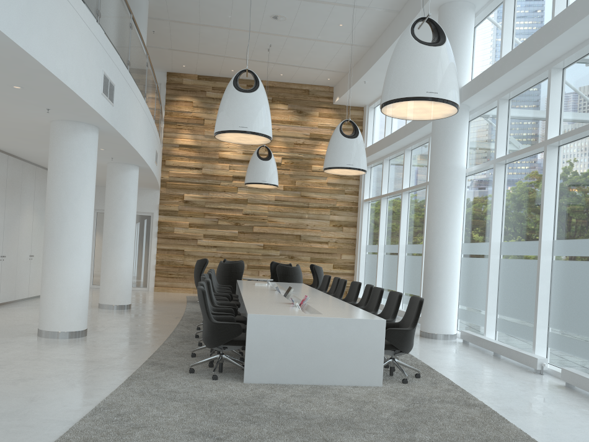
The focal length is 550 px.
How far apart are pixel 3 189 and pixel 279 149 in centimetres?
829

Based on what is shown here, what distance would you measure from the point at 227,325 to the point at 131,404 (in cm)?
140

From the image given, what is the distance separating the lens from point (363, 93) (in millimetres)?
16122

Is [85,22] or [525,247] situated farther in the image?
[525,247]

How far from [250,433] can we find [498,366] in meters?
4.65

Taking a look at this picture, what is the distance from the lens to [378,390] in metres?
5.66

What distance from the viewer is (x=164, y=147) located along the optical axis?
1698 centimetres

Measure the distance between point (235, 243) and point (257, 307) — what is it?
10.6 meters

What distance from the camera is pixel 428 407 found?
202 inches

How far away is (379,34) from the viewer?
522 inches

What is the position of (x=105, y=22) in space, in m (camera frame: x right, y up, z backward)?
(-2.58, 2.71, -7.73)

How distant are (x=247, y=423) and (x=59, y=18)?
4.54 metres

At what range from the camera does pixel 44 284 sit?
7848mm

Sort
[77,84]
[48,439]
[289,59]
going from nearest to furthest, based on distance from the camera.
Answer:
[48,439], [77,84], [289,59]

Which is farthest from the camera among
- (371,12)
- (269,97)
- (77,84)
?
(269,97)

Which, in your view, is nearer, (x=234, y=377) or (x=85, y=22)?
(x=234, y=377)

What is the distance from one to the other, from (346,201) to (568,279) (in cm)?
1045

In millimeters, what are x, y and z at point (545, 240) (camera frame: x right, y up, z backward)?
(3526, -270, -7661)

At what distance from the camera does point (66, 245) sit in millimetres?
7841

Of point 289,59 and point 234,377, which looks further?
point 289,59

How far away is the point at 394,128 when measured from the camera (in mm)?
15448

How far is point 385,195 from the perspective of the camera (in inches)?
601

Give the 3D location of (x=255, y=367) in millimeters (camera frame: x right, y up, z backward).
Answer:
(-408, -1545, -5707)
